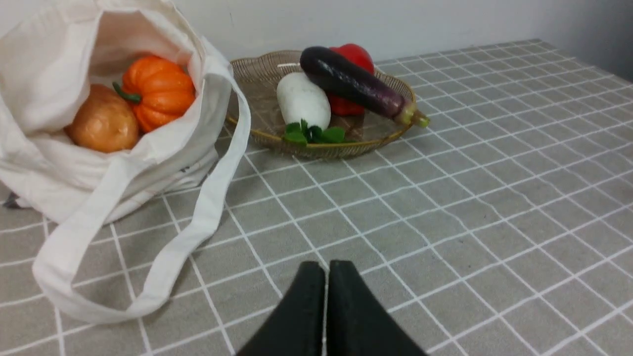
camera depth of the spot at (337, 319): 0.095 m.
white radish visible: Yes.
depth reading for the woven plate located at (252, 79): 0.589 m.
purple eggplant (x, y): (351, 81)
depth of the orange ribbed pumpkin: 0.441 m.
